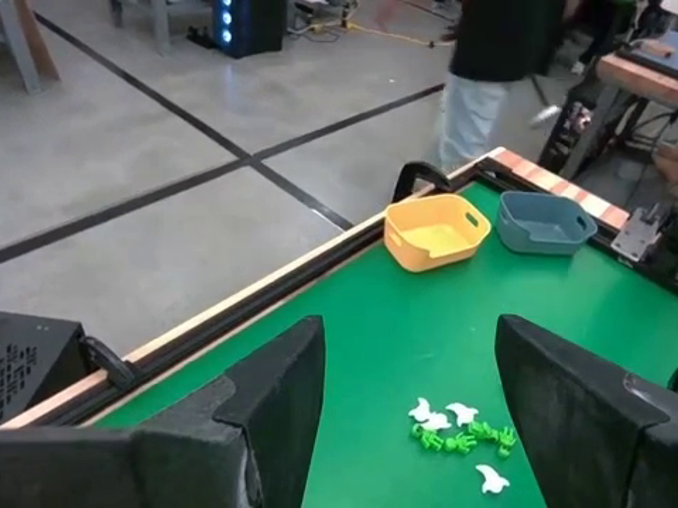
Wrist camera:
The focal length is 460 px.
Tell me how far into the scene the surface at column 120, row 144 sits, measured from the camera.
2490 millimetres.

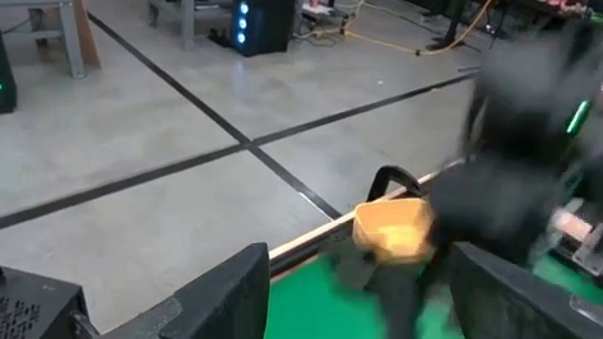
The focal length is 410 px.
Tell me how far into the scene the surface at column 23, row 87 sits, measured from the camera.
2804 millimetres.

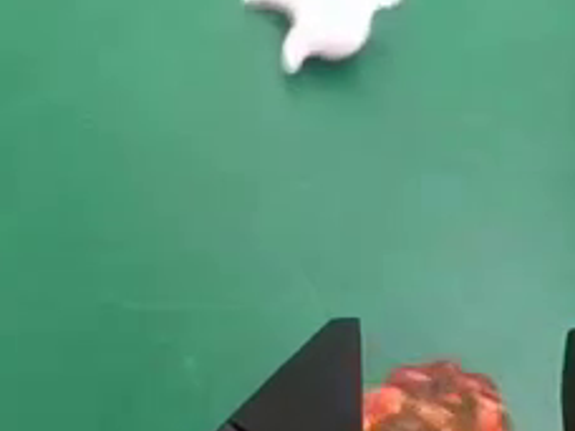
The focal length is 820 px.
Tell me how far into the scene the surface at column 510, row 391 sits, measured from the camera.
140 millimetres.

